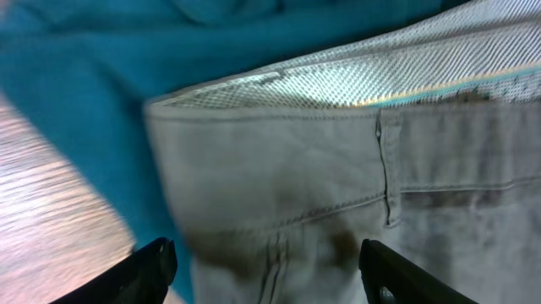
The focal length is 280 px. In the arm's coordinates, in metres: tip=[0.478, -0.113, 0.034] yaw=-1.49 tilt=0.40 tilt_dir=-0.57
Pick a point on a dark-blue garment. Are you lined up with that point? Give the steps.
Dark-blue garment: at (96, 55)
Spot straight below the gripper: (256, 231)
Error right in the image ≈ -0.059 m
Error up in the image ≈ 0.069 m
Image right, in the arm's axes = (cos(yaw), sin(yaw)) = (cos(-1.49), sin(-1.49)) = (0.081, -0.997)
Image up, in the arm's axes = (-sin(yaw), cos(yaw)) = (0.997, 0.081)
Move = error right × image right + error up × image up = -0.059 × (0.081, -0.997) + 0.069 × (0.997, 0.081) = (0.064, 0.064) m
Goal = tip + move = (0.478, -0.113) + (0.064, 0.064) = (0.542, -0.049) m
Distance to move = √(0.064² + 0.064²) = 0.091 m
Lined up (within 0.02 m)? 0.091 ≥ 0.02, so no
